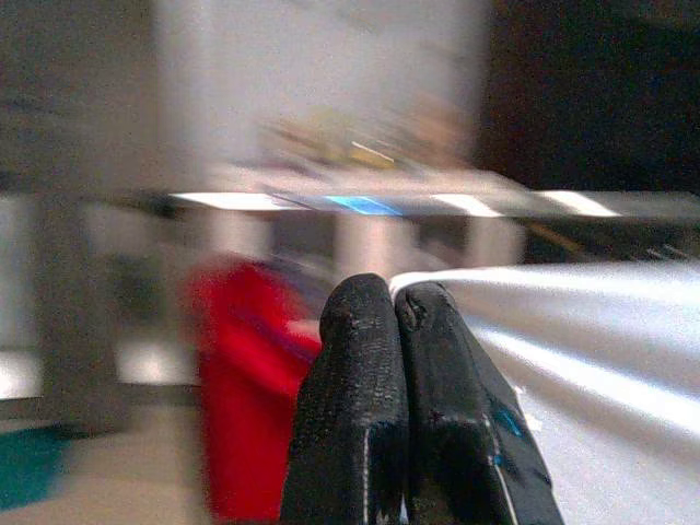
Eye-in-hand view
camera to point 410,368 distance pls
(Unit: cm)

About 6.9 cm from the camera.

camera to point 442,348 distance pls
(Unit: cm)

About 7.0 cm from the camera.

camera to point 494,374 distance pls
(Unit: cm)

About 6.8 cm from the camera.

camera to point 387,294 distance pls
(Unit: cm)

About 8.6 cm from the camera.

